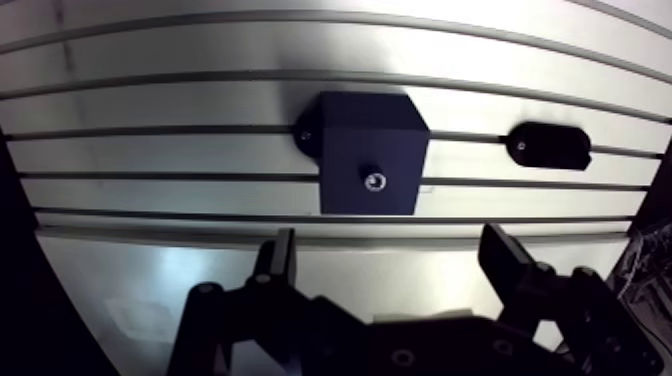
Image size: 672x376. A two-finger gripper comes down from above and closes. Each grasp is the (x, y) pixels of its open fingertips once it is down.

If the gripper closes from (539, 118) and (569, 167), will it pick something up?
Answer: No

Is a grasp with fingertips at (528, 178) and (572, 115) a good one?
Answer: Yes

